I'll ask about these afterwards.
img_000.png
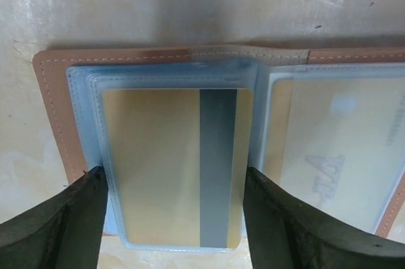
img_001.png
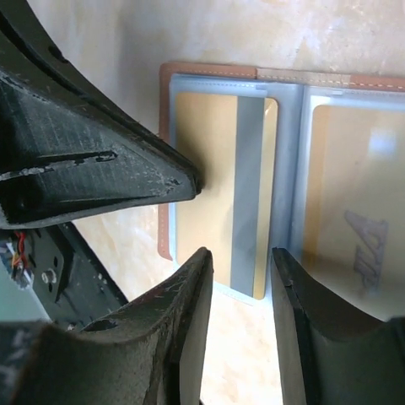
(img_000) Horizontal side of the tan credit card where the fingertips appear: left
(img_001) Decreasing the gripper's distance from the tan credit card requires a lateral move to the right.
